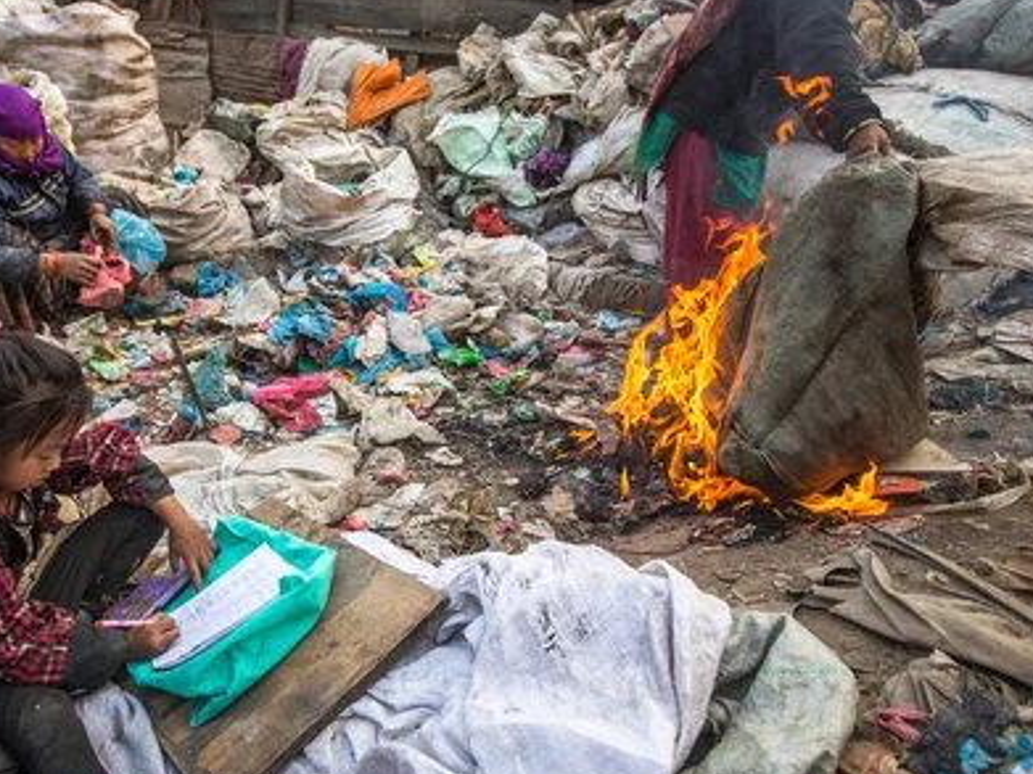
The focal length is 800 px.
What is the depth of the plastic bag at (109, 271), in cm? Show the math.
Opposite edges: (91, 236), (91, 309)
Physical size: about 34.0 cm
Size in pixels = 309 - 236 = 73 px
Depth = focal length * physical size / size in pixels = 800 * 34.0 / 73 = 372.6 cm
